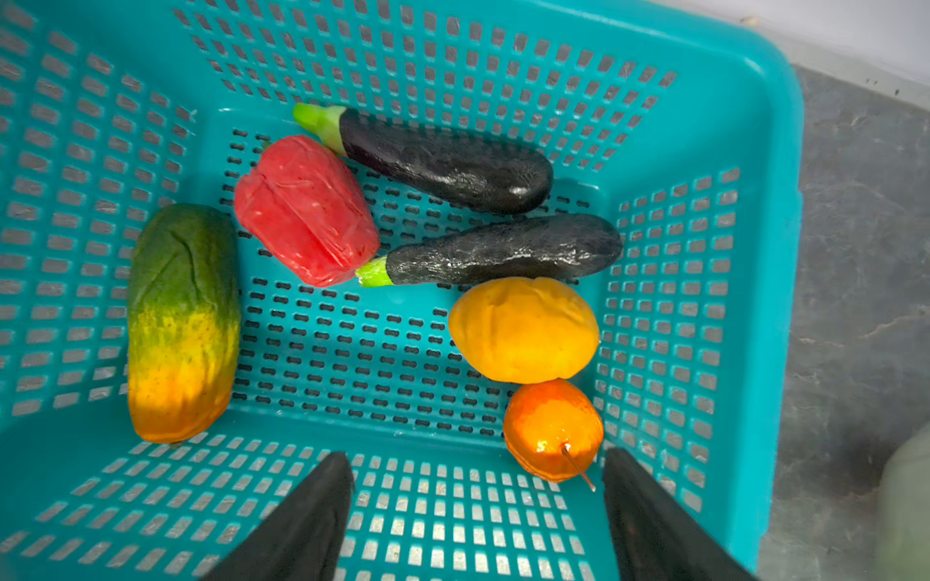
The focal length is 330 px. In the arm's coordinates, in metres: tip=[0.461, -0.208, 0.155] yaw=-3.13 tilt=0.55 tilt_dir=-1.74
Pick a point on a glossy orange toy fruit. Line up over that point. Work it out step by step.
Glossy orange toy fruit: at (550, 418)
Going straight down, the gripper lands at: (446, 379)
Error right in the picture ≈ 0.059 m
Error up in the picture ≈ -0.014 m
Picture right, in the arm's axes = (cos(yaw), sin(yaw)) = (cos(-3.13), sin(-3.13)) = (-1.000, -0.012)
Picture up, in the arm's axes = (-sin(yaw), cos(yaw)) = (0.012, -1.000)
Move = error right × picture right + error up × picture up = 0.059 × (-1.000, -0.012) + (-0.014) × (0.012, -1.000) = (-0.059, 0.013) m
Goal = tip + move = (0.461, -0.208) + (-0.059, 0.013) = (0.402, -0.195) m
Distance to move = √((-0.059)² + 0.013²) = 0.060 m
Lined up before moving (within 0.02 m)? 0.060 ≥ 0.02, so no
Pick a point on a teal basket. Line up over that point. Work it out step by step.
Teal basket: at (147, 93)
Going straight down, the gripper lands at: (446, 379)
Error right in the picture ≈ -0.170 m
Error up in the picture ≈ 0.158 m
Picture right, in the arm's axes = (cos(yaw), sin(yaw)) = (cos(-3.13), sin(-3.13)) = (-1.000, -0.012)
Picture up, in the arm's axes = (-sin(yaw), cos(yaw)) = (0.012, -1.000)
Move = error right × picture right + error up × picture up = -0.170 × (-1.000, -0.012) + 0.158 × (0.012, -1.000) = (0.172, -0.156) m
Goal = tip + move = (0.461, -0.208) + (0.172, -0.156) = (0.633, -0.364) m
Distance to move = √(0.172² + (-0.156)²) = 0.232 m
Lined up before moving (within 0.02 m)? 0.232 ≥ 0.02, so no
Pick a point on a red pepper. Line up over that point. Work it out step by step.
Red pepper: at (302, 206)
Going straight down, the gripper lands at: (446, 379)
Error right in the picture ≈ -0.079 m
Error up in the picture ≈ 0.096 m
Picture right, in the arm's axes = (cos(yaw), sin(yaw)) = (cos(-3.13), sin(-3.13)) = (-1.000, -0.012)
Picture up, in the arm's axes = (-sin(yaw), cos(yaw)) = (0.012, -1.000)
Move = error right × picture right + error up × picture up = -0.079 × (-1.000, -0.012) + 0.096 × (0.012, -1.000) = (0.080, -0.095) m
Goal = tip + move = (0.461, -0.208) + (0.080, -0.095) = (0.541, -0.303) m
Distance to move = √(0.080² + (-0.095)²) = 0.124 m
Lined up before moving (within 0.02 m)? 0.124 ≥ 0.02, so no
